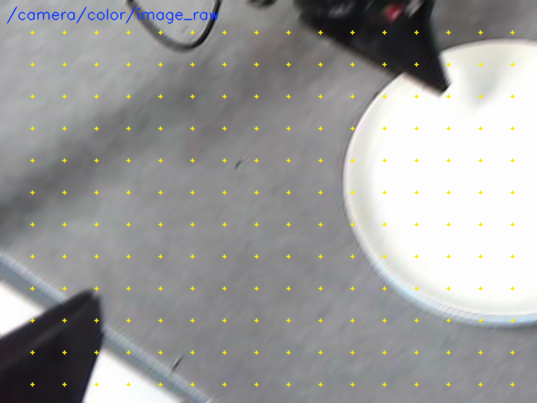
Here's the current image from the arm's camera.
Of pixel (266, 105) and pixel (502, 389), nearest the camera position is pixel (502, 389).
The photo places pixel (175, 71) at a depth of 64.2 cm.
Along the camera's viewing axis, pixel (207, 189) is 56.4 cm out.
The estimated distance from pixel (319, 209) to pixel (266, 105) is 11.3 cm.
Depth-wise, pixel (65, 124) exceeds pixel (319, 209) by 13.6 cm.
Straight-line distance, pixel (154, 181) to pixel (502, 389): 31.0 cm.
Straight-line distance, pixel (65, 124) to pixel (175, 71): 10.6 cm.
